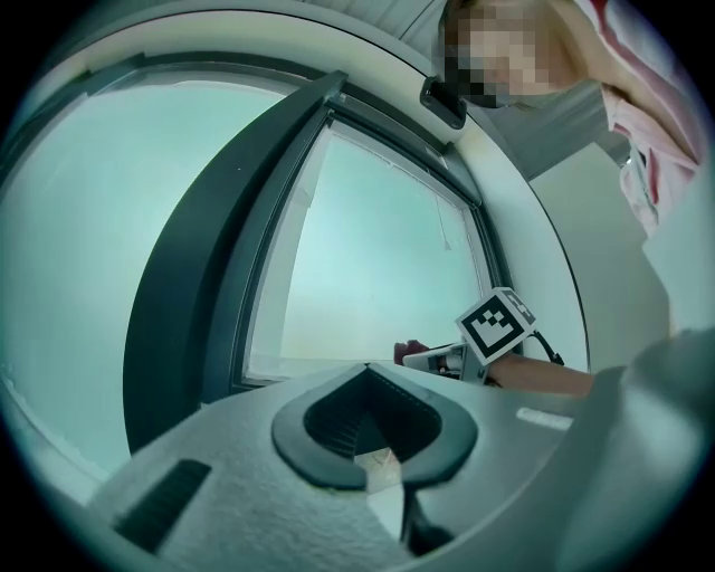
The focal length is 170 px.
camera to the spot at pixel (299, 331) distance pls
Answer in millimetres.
Somewhere near 279 millimetres.
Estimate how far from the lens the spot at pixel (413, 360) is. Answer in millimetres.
234 millimetres or so.
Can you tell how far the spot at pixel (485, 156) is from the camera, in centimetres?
Close to 74.8 centimetres.
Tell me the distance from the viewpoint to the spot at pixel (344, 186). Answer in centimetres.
Around 43.0 centimetres.
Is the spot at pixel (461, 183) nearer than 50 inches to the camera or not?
Yes.
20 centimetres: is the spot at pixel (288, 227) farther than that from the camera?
Yes.
